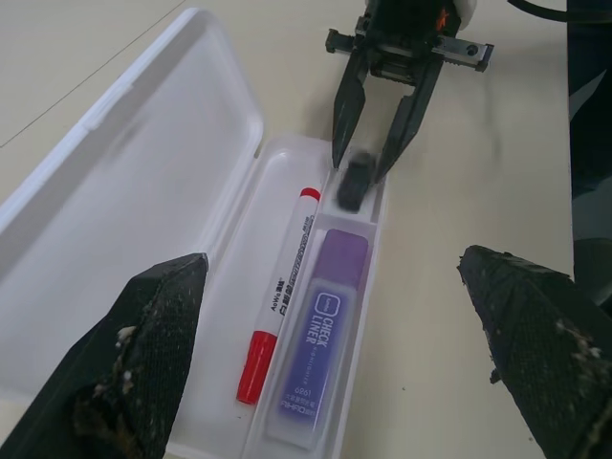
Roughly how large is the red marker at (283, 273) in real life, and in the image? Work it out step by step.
Real size ~ 12.5 cm
Opposite edges: (244, 401), (311, 188)
Apparent size = sqrt((311 - 244)**2 + (401 - 188)**2) = 223 px
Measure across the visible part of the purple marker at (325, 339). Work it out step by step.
Real size ~ 2.4 cm
Opposite edges: (297, 331), (345, 346)
Apparent size = sqrt((345 - 297)**2 + (346 - 331)**2) = 50 px
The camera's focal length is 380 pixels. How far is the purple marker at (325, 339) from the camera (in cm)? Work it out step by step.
Distance = focal length * real size / apparent size = 380 * 2.4 / 50 = 18.2 cm
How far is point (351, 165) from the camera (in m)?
0.234
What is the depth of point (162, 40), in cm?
16.9
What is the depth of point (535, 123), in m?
0.291
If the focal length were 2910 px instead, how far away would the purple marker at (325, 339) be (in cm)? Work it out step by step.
Distance = focal length * real size / apparent size = 2910 * 2.4 / 50 = 139.7 cm
